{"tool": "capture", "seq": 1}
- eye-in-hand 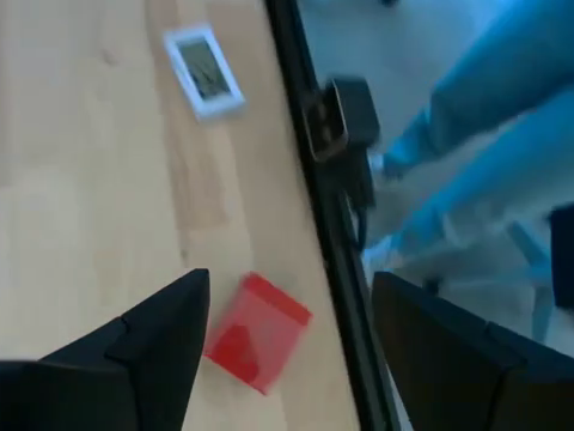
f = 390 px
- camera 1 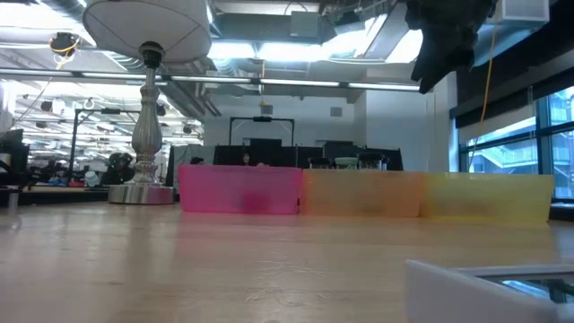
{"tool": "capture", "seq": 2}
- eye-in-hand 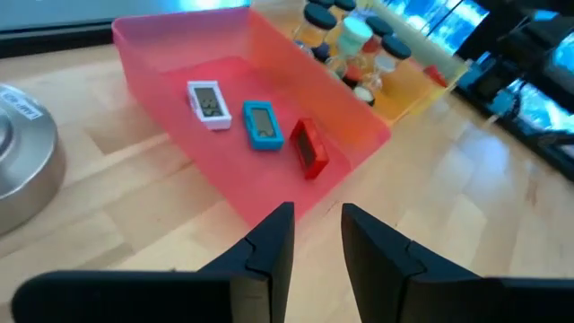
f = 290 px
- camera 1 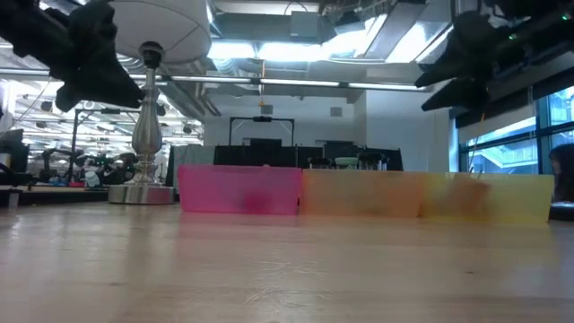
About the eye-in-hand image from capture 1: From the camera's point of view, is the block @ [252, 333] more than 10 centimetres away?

Yes

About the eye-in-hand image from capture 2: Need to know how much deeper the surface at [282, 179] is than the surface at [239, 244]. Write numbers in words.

Twenty-five centimetres

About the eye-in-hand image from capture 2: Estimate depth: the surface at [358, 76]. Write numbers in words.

Forty-seven centimetres

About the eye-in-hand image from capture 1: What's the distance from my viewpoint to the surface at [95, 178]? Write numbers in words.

Twenty-three centimetres

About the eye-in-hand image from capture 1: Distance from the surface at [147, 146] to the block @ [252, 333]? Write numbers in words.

Fourteen centimetres

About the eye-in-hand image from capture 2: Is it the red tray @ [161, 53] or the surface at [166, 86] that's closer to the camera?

The surface at [166, 86]

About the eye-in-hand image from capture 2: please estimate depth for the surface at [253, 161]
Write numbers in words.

Thirty-two centimetres

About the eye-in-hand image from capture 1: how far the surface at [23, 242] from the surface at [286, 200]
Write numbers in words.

Seventeen centimetres

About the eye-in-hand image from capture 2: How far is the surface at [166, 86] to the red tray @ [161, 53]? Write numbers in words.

Twelve centimetres

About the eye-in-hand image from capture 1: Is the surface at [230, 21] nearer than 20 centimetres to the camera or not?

No

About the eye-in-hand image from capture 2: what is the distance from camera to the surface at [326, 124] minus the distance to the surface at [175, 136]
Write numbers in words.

Ten centimetres

